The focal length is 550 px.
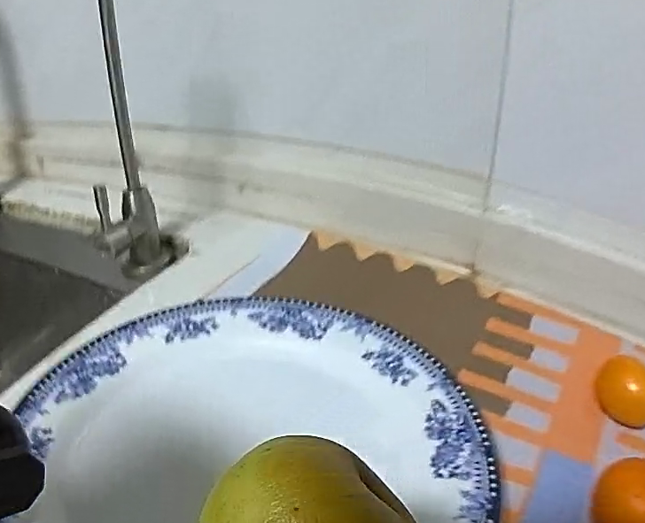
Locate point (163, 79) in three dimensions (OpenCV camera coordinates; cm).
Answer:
(-13.0, -16.1, 43.4)

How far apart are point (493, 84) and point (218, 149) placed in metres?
0.220

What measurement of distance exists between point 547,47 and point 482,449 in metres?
0.227

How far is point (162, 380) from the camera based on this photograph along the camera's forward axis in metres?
0.255

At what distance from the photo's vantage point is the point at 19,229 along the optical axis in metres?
0.474

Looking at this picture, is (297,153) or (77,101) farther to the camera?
(77,101)

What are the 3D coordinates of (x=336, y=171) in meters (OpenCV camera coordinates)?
(0.010, -0.065, 0.388)

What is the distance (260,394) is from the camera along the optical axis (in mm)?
248

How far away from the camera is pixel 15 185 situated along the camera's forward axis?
1.808 feet

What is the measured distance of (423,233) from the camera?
14.33 inches

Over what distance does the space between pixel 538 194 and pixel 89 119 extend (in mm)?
415

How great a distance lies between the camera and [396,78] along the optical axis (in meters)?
0.341

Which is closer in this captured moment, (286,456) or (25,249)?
(286,456)

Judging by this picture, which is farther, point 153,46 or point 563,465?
point 153,46

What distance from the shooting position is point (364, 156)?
37.9cm

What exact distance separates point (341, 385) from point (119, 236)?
200 millimetres

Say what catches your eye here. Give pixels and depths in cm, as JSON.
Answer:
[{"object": "blue-and-white plate", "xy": [213, 382], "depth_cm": 25.4}]

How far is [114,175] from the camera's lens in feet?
1.604
